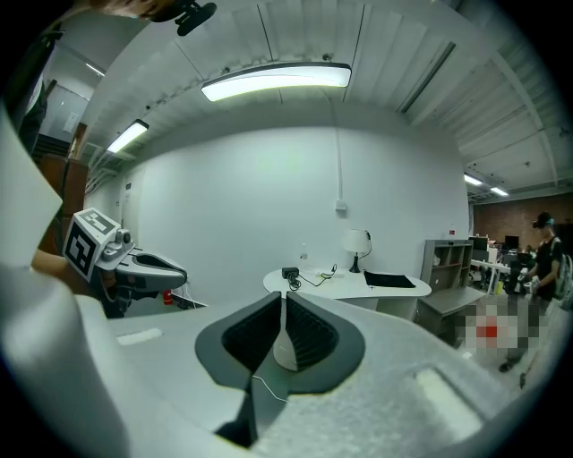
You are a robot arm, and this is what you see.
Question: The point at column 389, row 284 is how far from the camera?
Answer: 0.75 m

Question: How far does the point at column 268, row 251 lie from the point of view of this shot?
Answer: 1.28 m

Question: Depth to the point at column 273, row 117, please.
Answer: 1.26 m

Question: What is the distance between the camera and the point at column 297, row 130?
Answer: 1.22 m

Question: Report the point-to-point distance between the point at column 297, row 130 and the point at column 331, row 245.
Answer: 1.21 m

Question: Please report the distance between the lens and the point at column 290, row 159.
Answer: 1.24 m

